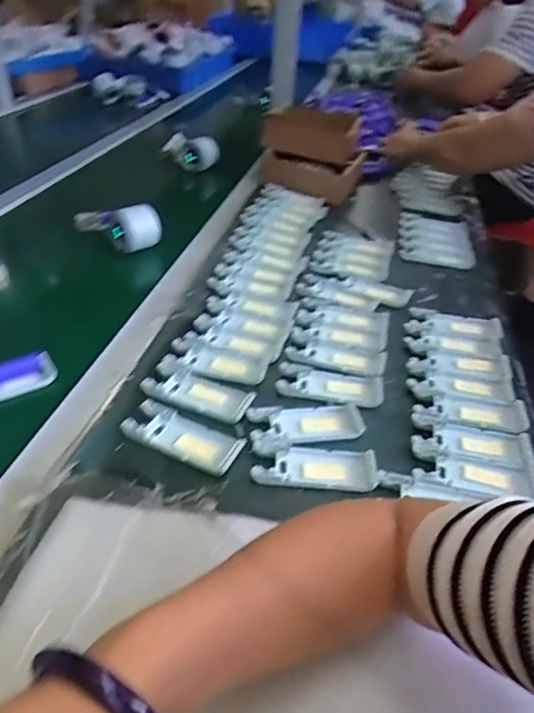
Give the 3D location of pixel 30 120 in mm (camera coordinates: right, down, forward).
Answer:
(-622, -620, 1384)

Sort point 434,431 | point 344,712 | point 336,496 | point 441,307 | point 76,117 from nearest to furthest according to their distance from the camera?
point 344,712, point 336,496, point 434,431, point 441,307, point 76,117

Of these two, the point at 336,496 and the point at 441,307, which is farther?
the point at 441,307

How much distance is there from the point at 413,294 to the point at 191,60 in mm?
1185

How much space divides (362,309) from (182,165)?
1.866 ft

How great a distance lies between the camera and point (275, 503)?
0.44 meters

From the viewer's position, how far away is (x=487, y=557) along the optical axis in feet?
0.82

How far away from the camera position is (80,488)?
1.349ft

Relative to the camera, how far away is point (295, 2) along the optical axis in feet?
3.36

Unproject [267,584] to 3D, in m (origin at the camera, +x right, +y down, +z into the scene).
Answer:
(0.000, 0.121, 0.280)

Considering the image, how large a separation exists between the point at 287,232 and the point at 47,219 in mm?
1151

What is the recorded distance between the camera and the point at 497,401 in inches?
21.02

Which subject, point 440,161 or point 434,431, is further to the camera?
point 440,161

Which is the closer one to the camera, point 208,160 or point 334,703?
point 334,703

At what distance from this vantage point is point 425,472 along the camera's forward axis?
45.1 centimetres

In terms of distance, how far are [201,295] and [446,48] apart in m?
2.14

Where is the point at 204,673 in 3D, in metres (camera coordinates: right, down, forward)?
(-0.029, 0.146, 0.242)

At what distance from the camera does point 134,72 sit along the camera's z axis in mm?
1441

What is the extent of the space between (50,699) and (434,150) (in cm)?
103.8

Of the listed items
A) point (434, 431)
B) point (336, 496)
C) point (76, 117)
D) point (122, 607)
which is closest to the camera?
point (122, 607)

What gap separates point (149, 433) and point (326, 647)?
0.793 feet

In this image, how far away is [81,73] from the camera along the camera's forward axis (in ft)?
5.16

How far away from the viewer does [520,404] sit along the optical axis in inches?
20.44
